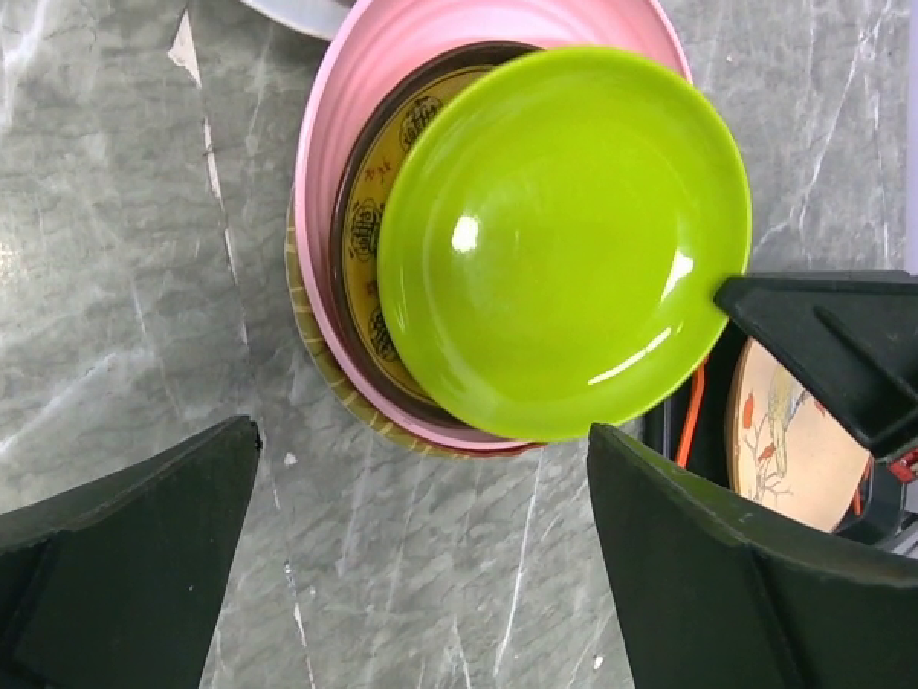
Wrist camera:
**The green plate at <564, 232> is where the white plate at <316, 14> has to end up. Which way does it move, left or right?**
Right

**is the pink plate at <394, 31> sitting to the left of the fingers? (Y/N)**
Y

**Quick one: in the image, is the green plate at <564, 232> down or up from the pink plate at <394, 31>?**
Down

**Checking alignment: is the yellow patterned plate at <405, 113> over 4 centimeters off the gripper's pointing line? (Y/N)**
N

